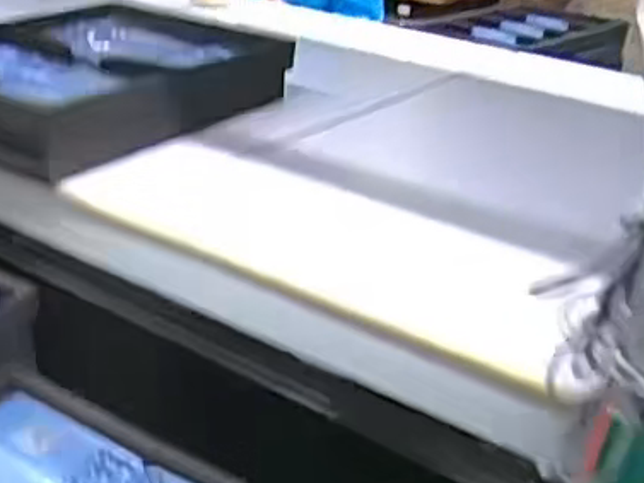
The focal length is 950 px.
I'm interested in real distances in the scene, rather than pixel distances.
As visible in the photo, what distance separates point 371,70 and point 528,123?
0.28m

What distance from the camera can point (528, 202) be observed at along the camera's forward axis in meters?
1.03

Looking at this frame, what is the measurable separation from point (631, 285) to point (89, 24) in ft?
2.67

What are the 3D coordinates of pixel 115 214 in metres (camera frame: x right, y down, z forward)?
(-0.196, -0.026, 0.885)

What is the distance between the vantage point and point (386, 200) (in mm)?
1048

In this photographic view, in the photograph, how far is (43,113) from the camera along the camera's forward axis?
883mm

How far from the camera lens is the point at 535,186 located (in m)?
1.03

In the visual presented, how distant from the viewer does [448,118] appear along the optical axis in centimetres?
110.8

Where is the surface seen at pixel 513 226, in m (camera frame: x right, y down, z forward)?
(0.187, -0.013, 1.020)

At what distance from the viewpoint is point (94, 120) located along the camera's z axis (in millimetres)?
951

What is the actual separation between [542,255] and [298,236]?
0.785 feet

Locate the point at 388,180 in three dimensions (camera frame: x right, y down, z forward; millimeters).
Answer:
(66, -65, 1062)

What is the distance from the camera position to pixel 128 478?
82.9cm

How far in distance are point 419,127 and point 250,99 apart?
0.668 ft

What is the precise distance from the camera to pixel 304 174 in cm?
103.7

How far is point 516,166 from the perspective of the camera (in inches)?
41.62

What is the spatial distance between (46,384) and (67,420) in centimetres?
5.7

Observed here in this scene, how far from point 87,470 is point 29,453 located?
0.187ft
